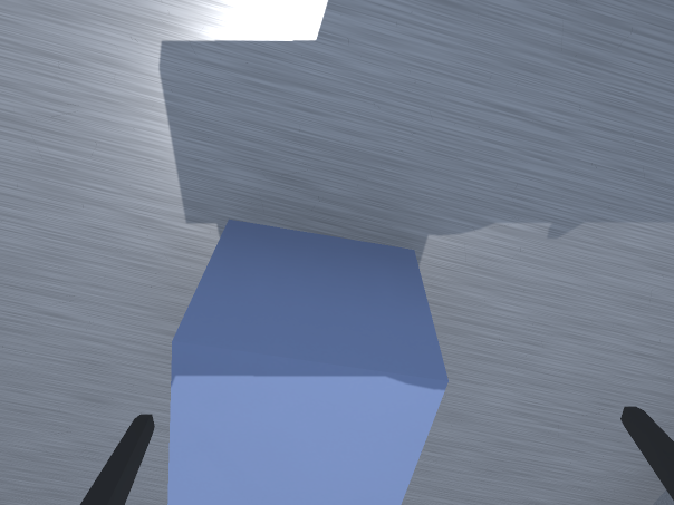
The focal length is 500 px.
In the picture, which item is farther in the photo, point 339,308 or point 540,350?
point 540,350

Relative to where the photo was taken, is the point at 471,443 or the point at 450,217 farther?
the point at 471,443

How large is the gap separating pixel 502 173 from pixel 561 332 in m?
0.061

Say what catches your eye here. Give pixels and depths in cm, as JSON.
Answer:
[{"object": "bin", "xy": [356, 143], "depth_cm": 13.4}, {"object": "cube", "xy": [301, 379], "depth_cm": 10.2}]

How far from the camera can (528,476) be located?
199 millimetres

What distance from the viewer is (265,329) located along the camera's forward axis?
10.5 cm

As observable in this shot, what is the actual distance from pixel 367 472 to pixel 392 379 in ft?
0.093

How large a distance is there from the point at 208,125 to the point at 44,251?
0.218 ft

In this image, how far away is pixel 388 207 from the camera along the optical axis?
14.3 centimetres

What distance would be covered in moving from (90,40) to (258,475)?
0.112 metres

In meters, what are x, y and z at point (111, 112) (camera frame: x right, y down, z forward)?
(-0.059, -0.037, 0.131)

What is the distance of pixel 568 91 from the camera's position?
0.127 meters

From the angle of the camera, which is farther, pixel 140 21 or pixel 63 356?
pixel 63 356

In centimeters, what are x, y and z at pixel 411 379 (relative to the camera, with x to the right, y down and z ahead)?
(1.5, 2.6, 10.1)

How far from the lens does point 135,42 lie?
0.123m

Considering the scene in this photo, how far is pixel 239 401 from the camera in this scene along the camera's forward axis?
105 millimetres

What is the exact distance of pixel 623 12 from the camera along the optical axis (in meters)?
0.118

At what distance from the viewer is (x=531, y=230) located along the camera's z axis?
0.146 metres
